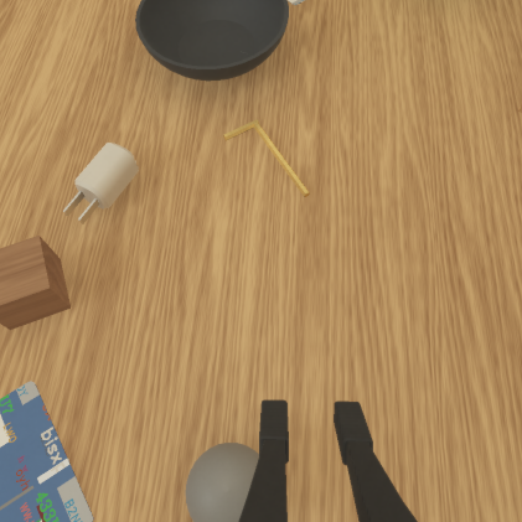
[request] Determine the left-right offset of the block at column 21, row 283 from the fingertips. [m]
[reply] About 0.154 m to the left, I think.
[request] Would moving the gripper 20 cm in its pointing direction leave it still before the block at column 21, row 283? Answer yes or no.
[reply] no
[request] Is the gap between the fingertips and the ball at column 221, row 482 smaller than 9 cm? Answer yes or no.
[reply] no
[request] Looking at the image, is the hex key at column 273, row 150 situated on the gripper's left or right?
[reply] My answer: left.
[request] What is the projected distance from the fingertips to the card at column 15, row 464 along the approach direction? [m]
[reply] 0.113 m along the approach axis.
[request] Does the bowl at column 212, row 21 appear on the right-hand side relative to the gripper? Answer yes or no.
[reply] no
